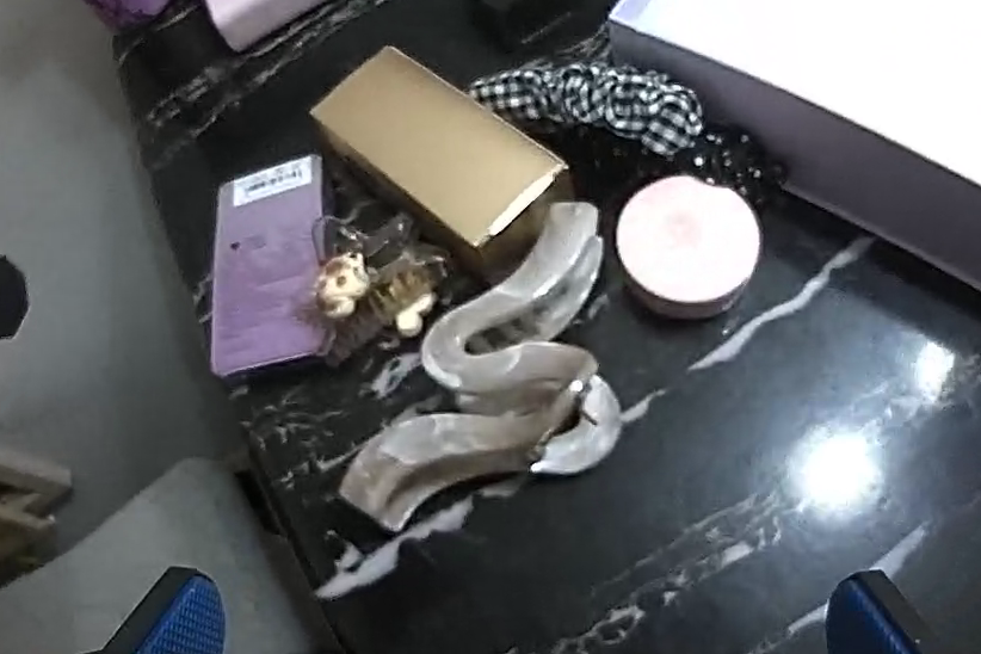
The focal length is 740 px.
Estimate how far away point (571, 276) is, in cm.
24.7
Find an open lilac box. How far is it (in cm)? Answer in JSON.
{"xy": [936, 42], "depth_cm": 29.1}
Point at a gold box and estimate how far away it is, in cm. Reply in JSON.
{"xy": [440, 155], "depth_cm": 26.8}
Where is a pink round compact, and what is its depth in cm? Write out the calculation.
Pixel: (688, 245)
Edge pixels: (615, 248), (760, 248)
Apparent size = 760 - 615 = 145 px
Actual size ≈ 5.3 cm
Distance = focal length * actual size / apparent size = 740 * 5.3 / 145 = 27.0 cm
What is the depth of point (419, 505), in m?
0.264
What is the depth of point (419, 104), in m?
0.277
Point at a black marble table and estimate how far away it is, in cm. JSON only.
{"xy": [781, 557], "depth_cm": 23.7}
